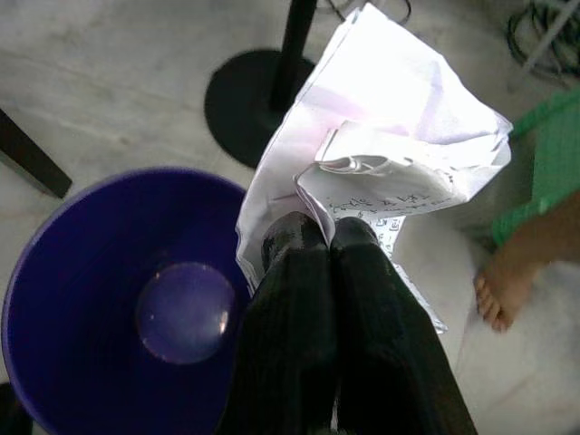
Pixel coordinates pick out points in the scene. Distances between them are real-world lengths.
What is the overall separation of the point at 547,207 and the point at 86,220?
0.725m

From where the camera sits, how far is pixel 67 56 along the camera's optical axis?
69.5 cm

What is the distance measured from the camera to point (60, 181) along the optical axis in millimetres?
614

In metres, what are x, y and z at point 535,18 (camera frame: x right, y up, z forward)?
(0.612, 0.487, 0.920)

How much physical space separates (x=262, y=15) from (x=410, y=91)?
32.78 inches

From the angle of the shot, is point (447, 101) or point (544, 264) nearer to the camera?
point (447, 101)

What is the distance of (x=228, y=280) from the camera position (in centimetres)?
62.3

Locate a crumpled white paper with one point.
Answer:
[381,154]

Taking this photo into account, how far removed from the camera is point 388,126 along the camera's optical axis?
95mm

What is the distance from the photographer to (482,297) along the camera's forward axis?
0.715 metres

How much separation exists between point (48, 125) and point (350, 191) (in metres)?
0.735

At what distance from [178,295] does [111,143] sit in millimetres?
305

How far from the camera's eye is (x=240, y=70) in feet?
2.441

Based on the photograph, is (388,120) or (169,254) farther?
(169,254)

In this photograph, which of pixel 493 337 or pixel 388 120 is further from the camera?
pixel 493 337

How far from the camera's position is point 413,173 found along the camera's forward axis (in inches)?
3.53

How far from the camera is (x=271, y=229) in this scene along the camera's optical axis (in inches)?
3.82

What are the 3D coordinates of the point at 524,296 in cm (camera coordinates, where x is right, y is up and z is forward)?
(42.8, -15.0, 67.1)
